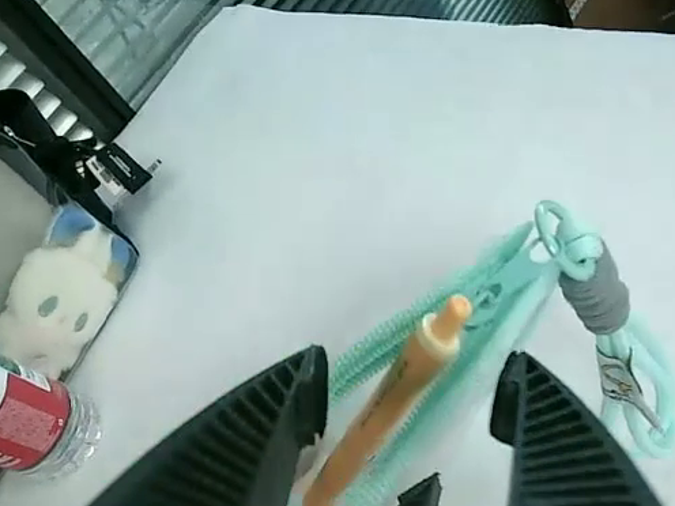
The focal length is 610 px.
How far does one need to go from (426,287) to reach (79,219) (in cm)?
25.2

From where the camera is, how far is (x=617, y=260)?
1.124 ft

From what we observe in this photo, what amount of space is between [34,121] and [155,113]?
15.9cm

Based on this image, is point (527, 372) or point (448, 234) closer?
point (527, 372)

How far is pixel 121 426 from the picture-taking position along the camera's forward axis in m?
0.418

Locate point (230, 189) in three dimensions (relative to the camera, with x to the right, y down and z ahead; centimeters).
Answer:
(-8.6, -5.1, 49.9)

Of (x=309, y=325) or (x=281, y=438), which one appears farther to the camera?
(x=309, y=325)

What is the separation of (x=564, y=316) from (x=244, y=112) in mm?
334

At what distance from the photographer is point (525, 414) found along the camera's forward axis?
0.105 m

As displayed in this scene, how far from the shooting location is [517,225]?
37.9cm

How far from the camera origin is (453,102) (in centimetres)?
45.3

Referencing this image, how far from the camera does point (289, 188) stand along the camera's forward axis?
1.557 feet

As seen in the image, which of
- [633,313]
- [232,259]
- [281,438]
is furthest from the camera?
[232,259]

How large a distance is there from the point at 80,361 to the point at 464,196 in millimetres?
305

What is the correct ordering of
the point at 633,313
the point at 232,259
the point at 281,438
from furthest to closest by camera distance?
the point at 232,259 → the point at 633,313 → the point at 281,438

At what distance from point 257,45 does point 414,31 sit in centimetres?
16.0

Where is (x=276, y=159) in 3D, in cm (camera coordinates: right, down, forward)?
(-4.9, -7.5, 49.7)

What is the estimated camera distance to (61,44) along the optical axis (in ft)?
1.887

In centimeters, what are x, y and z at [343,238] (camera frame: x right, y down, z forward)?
(0.4, -1.0, 42.8)

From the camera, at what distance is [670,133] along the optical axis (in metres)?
0.370

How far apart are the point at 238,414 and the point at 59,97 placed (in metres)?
0.578

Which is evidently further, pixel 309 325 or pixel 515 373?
pixel 309 325

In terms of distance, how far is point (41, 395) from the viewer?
38.4cm
